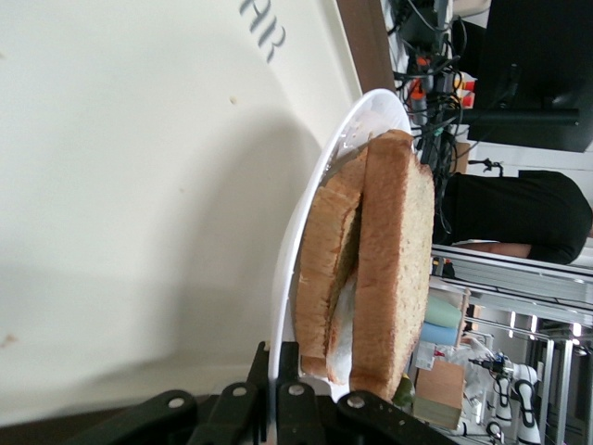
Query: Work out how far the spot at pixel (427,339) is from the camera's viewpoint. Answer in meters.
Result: around 1.071 m
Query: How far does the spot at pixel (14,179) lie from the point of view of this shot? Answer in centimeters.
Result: around 9.7 cm
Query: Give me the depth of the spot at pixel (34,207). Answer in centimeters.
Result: around 10.2 cm
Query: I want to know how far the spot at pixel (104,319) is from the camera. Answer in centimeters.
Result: around 12.9 cm
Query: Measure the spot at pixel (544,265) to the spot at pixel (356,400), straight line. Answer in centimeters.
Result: around 140.3 cm
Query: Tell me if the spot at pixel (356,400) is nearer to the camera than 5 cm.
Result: no
